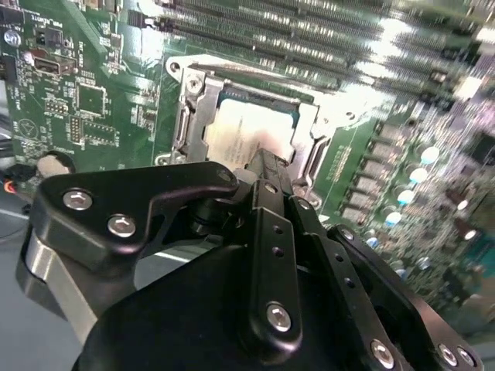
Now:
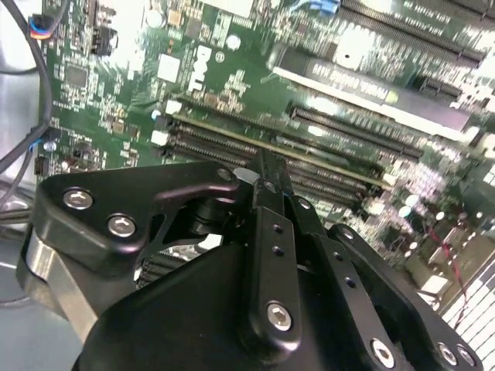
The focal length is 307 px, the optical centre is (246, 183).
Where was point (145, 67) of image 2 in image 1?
out of view
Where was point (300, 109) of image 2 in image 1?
out of view
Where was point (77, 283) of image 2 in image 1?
on the gripper
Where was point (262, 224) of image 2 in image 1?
on the gripper
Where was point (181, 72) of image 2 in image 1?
out of view
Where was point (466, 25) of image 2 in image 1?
out of view
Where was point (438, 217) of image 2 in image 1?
out of view
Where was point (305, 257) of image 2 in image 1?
on the gripper
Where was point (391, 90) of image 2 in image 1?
out of view
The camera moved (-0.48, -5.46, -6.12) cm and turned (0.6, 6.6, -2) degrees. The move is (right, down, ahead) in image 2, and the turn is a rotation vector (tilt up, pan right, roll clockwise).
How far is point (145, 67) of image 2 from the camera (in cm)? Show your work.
Match in image 1: out of view, so can't triangulate
Depth: about 18.5 cm
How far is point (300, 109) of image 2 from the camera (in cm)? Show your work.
Match in image 1: out of view, so can't triangulate
Depth: about 18.8 cm
